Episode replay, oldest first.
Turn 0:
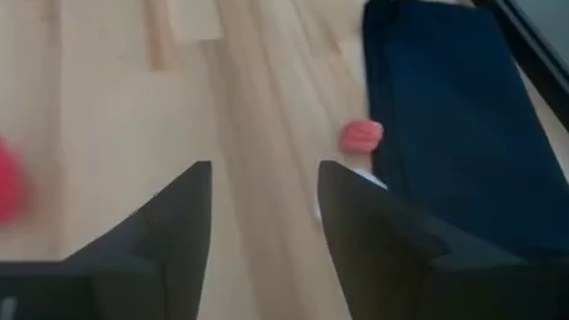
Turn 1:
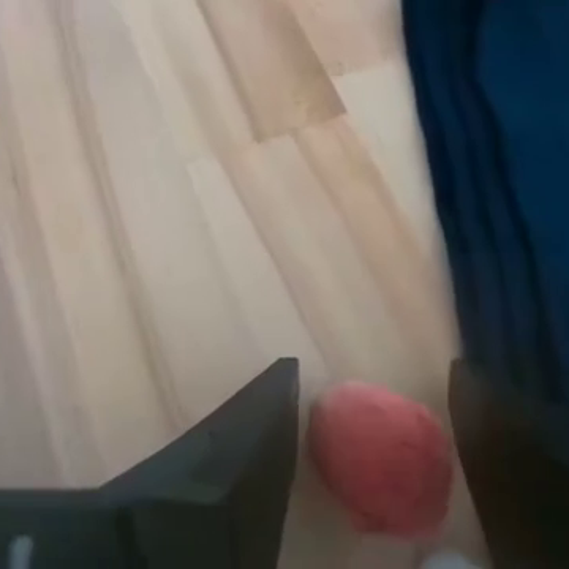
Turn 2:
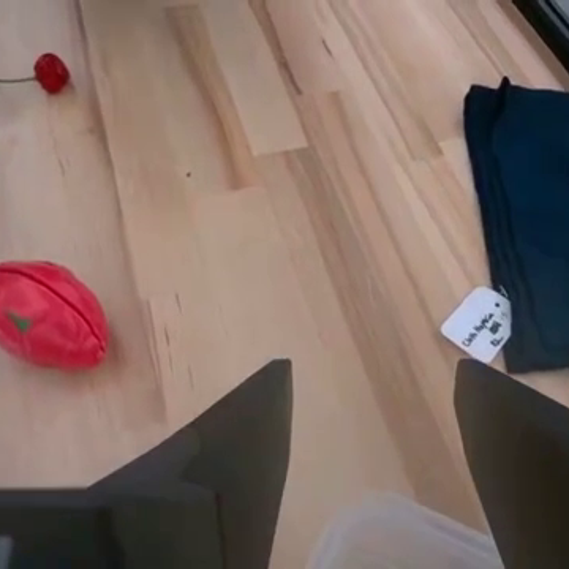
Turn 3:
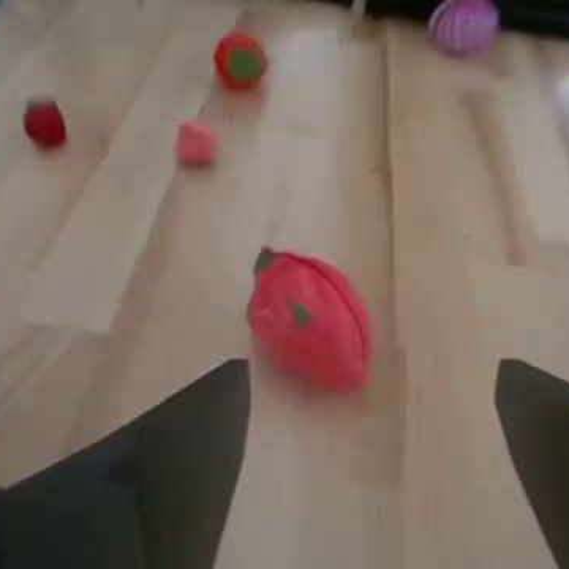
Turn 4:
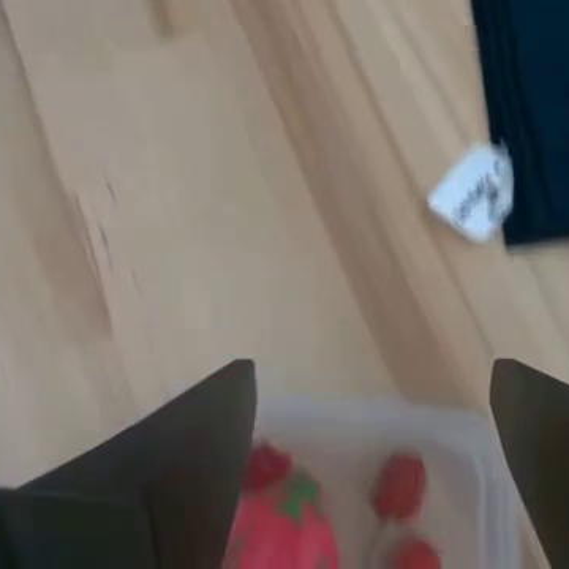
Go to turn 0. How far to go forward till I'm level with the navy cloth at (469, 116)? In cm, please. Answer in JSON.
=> {"answer_cm": 18.1}
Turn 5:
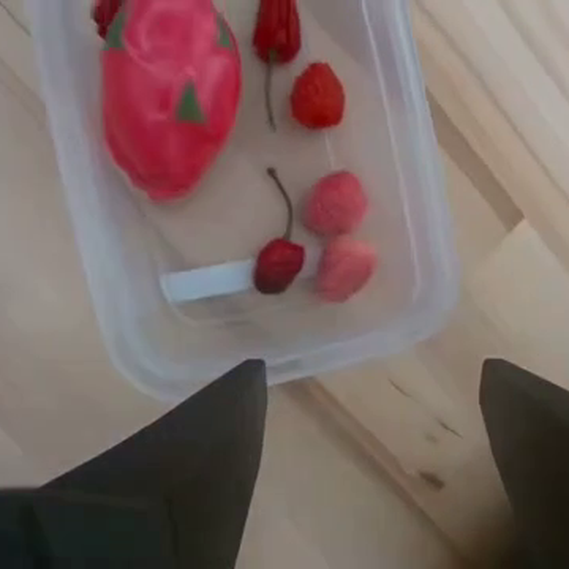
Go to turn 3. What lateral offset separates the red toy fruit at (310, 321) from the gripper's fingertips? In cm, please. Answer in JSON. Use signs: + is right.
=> {"right_cm": -2.0}
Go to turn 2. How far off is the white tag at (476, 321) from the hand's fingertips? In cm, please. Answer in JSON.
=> {"answer_cm": 21.9}
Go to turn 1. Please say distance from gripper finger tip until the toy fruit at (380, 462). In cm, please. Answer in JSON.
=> {"answer_cm": 2.4}
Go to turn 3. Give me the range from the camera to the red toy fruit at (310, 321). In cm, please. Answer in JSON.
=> {"answer_cm": 20.9}
